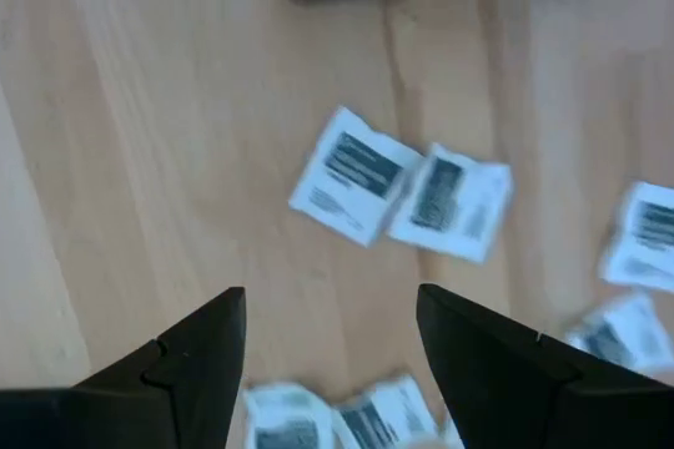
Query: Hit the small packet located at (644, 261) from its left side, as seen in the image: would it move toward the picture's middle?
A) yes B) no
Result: B
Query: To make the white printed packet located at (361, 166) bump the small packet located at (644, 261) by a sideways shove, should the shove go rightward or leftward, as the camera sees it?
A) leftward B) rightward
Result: B
